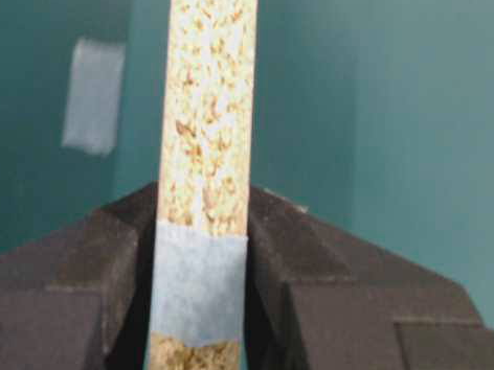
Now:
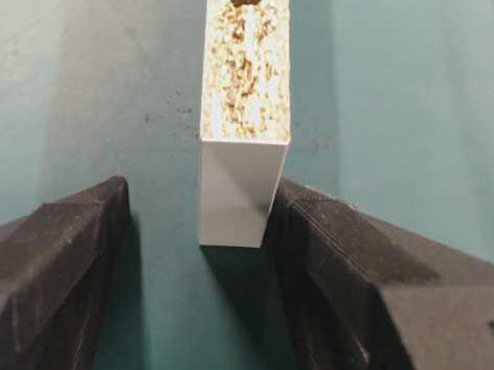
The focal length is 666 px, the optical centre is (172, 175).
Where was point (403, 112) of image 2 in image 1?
out of view
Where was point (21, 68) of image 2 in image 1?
out of view
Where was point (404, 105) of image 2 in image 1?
out of view
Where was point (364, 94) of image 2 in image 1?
out of view
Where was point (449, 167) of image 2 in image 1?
out of view
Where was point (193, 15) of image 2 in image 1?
out of view
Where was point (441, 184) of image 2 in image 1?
out of view
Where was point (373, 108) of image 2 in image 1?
out of view
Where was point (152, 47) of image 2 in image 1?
out of view
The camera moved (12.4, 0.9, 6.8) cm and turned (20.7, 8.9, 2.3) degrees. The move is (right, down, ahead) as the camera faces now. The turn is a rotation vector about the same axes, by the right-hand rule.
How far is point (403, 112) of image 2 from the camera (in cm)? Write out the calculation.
In image 1: out of view, so can't triangulate
Estimated depth ~ 17.4 cm
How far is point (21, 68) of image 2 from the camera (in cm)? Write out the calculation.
In image 1: out of view, so can't triangulate
Estimated depth ~ 18.1 cm
